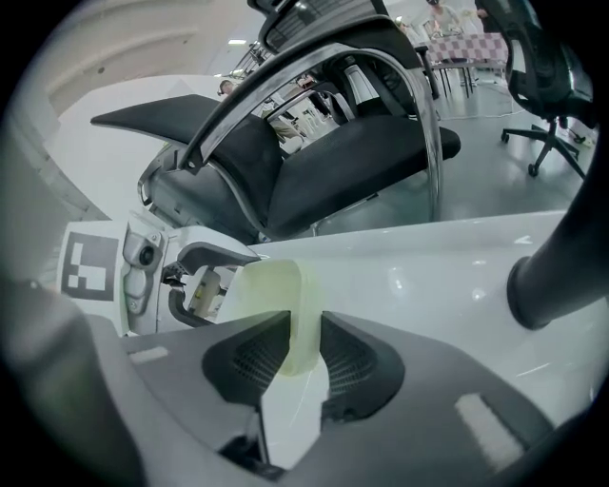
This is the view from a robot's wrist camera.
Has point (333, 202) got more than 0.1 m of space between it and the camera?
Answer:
Yes.
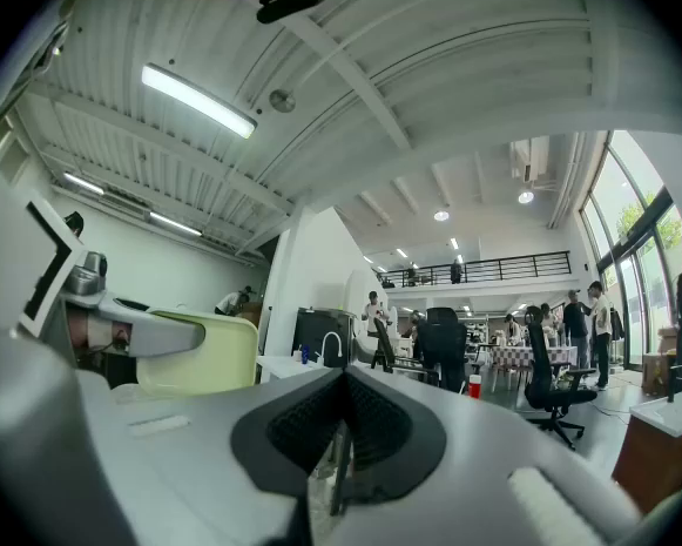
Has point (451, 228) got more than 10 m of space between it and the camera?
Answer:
No.
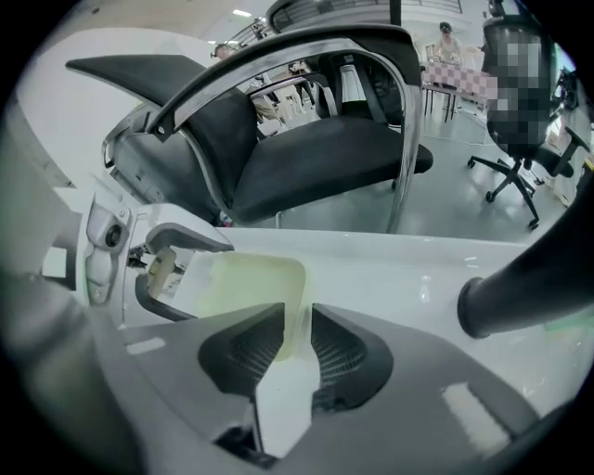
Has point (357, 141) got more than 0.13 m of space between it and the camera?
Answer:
Yes.
